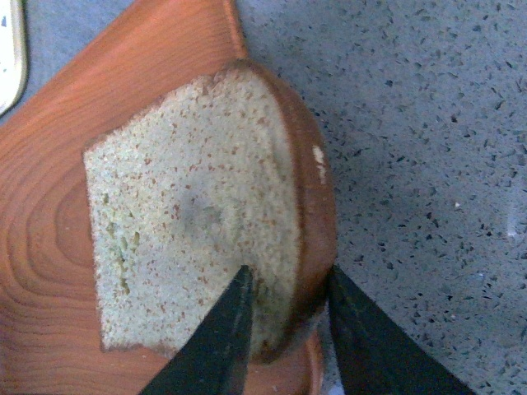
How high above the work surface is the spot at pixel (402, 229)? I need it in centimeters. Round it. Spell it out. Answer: zero centimetres
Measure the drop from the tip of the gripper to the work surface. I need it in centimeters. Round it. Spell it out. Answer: three centimetres
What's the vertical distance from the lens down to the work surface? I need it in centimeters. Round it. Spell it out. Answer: twelve centimetres
